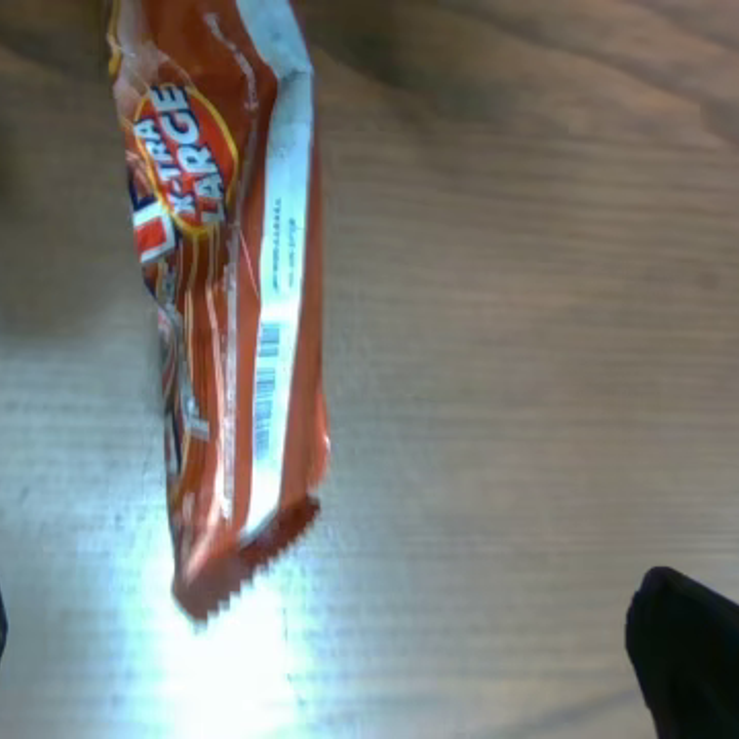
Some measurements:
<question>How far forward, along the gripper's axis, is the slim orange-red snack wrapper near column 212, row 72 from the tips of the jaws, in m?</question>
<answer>0.072 metres.</answer>
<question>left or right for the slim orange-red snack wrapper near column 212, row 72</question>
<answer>Left.</answer>
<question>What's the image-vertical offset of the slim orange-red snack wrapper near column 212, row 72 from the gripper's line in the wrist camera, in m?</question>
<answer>0.067 metres up.</answer>
